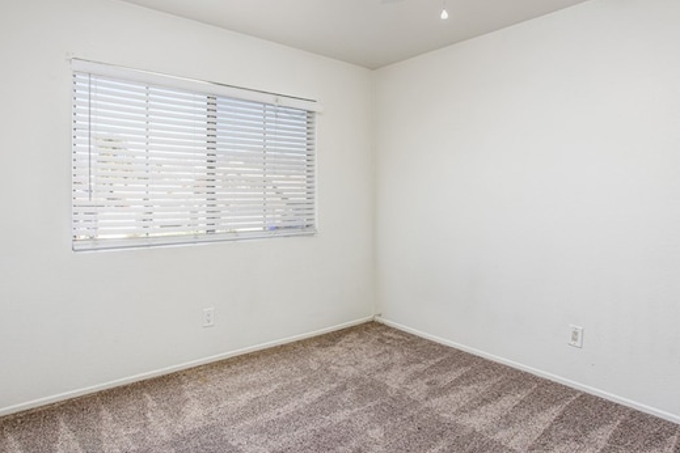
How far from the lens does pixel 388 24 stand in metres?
2.78

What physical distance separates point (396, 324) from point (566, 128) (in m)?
2.13

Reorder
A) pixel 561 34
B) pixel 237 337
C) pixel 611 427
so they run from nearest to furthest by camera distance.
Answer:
1. pixel 611 427
2. pixel 561 34
3. pixel 237 337

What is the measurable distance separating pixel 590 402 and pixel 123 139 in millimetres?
3185

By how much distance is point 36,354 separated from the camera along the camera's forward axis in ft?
7.62

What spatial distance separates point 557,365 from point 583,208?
3.36ft

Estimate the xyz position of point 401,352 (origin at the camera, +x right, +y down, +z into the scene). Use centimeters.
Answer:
(47, 96, 318)

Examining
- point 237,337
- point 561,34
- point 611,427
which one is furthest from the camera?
point 237,337

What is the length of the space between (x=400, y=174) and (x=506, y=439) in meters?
2.22

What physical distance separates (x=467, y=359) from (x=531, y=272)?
2.60 ft

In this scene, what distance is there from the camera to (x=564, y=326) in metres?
2.64

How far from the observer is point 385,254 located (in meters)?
3.85

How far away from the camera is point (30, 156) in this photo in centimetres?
226

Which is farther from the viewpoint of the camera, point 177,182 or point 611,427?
point 177,182

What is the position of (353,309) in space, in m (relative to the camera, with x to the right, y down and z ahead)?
(0.12, 0.76, 3.81)

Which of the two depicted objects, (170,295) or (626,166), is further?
(170,295)

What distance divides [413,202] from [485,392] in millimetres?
1607

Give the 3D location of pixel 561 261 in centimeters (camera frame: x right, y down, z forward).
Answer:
(141, 22, 263)

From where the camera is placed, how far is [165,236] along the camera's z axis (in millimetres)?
2749

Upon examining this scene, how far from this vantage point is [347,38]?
3043mm

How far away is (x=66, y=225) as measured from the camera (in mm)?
2378

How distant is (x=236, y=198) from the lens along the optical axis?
120 inches

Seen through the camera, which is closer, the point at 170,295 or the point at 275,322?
the point at 170,295
